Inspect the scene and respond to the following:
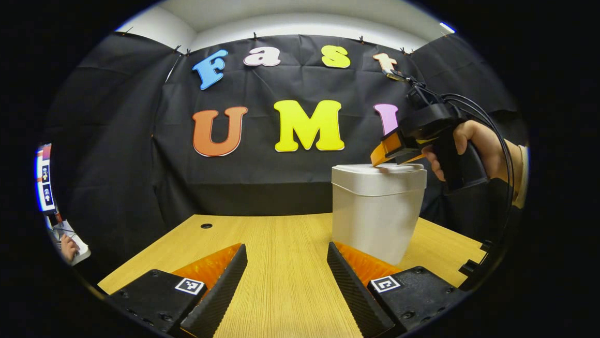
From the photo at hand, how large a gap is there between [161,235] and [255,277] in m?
0.674

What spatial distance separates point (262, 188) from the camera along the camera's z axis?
0.716 m

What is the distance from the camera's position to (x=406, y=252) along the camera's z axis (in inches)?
13.78

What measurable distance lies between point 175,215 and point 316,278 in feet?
2.451

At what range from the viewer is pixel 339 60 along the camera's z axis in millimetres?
785

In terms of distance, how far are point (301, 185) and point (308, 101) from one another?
463mm

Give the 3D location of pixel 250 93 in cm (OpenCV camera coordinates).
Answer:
(-24.0, -42.9, 72.1)

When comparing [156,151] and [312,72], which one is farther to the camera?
[312,72]

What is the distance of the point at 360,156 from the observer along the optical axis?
0.771m

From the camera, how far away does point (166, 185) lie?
61.5 cm

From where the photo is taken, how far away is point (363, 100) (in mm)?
787

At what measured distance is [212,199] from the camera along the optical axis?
67.9 cm

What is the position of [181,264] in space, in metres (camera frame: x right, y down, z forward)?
(-0.305, 0.280, 0.277)

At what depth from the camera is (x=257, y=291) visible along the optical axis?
244mm

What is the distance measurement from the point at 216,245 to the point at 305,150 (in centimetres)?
57.5
